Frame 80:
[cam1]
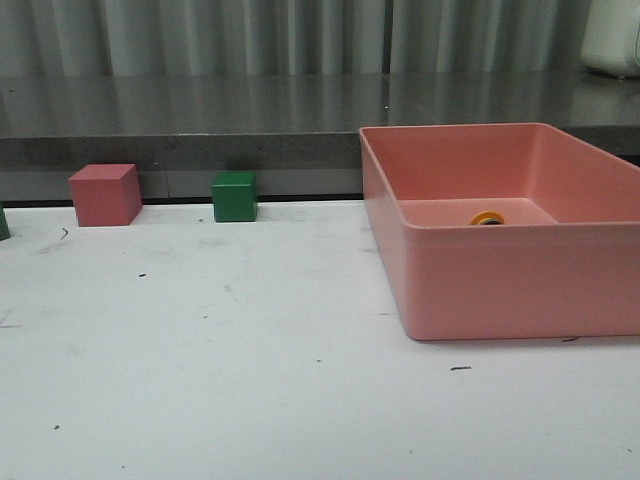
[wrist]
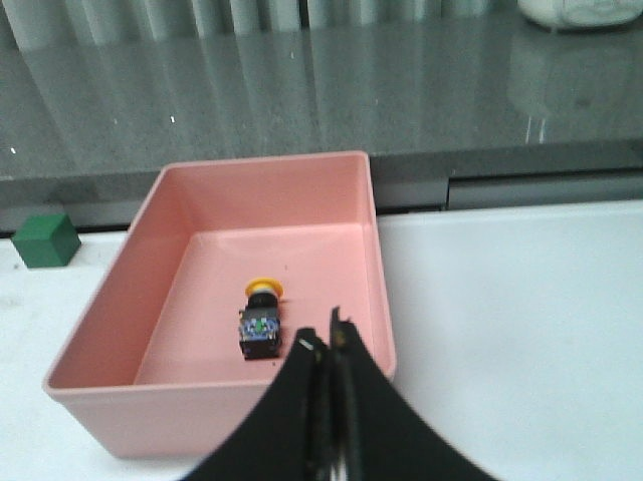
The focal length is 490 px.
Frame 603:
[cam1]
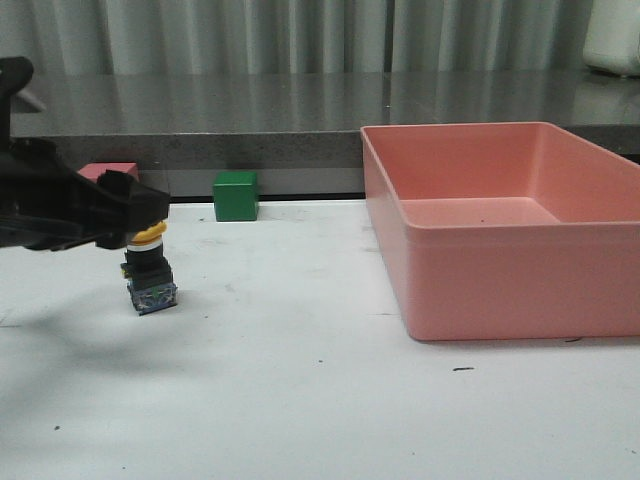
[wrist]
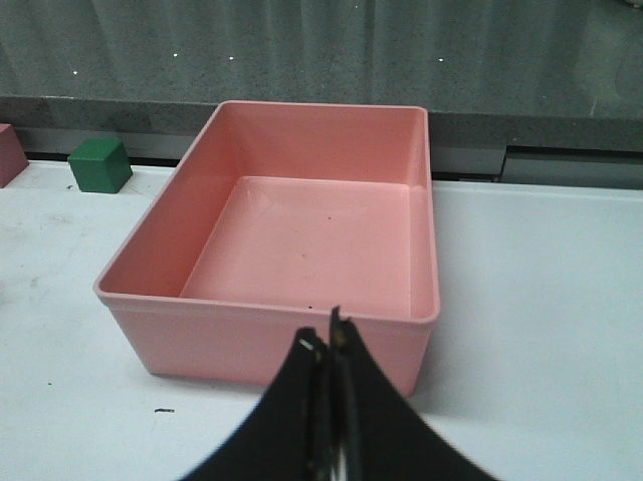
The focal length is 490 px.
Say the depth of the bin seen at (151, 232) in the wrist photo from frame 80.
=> 51.8 cm
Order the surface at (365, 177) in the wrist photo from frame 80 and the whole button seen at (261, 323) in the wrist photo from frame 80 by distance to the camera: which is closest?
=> The whole button seen at (261, 323) in the wrist photo from frame 80
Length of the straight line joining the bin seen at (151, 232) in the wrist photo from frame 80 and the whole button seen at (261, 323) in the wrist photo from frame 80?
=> 15.8 cm
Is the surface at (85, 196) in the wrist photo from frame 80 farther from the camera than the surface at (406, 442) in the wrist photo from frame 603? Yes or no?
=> Yes
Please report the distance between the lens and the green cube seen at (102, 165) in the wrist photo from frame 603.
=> 59.3 cm
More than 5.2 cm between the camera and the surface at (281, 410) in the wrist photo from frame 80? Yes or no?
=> Yes
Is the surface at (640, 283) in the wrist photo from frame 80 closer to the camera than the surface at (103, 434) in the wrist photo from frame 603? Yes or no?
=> No
